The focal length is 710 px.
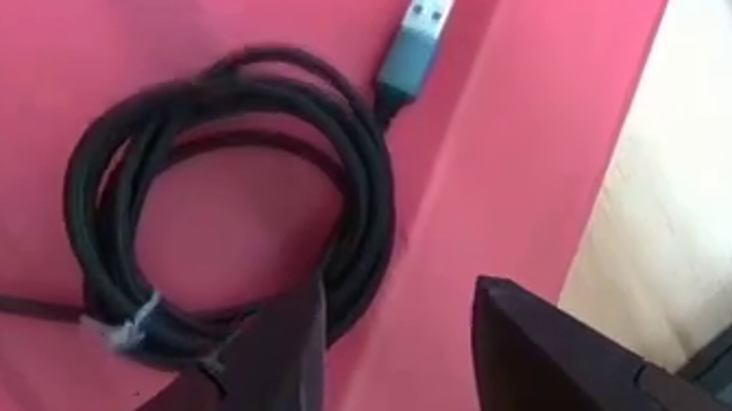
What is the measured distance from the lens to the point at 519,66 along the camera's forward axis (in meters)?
0.213

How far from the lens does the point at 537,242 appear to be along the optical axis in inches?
7.18

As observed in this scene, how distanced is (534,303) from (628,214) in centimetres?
16.5

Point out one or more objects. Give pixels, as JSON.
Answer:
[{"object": "coiled black USB cable", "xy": [229, 207]}]

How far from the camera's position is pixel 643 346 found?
0.824ft

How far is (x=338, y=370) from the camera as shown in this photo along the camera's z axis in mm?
219

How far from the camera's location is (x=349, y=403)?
21.9cm

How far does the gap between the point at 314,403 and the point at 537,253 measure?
4.10 inches

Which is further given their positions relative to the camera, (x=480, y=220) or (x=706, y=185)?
(x=706, y=185)

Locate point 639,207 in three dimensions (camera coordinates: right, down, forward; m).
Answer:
(0.094, 0.001, 0.246)

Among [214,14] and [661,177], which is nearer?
[214,14]

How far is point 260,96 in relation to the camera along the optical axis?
18.2 centimetres

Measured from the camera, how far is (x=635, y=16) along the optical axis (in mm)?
171

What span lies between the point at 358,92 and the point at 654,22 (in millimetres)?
83

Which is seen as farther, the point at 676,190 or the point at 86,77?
the point at 676,190

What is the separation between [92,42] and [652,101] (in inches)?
7.14

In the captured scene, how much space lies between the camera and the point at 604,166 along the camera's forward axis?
0.169 metres

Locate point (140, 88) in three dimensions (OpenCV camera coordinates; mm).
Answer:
(-61, -32, 190)
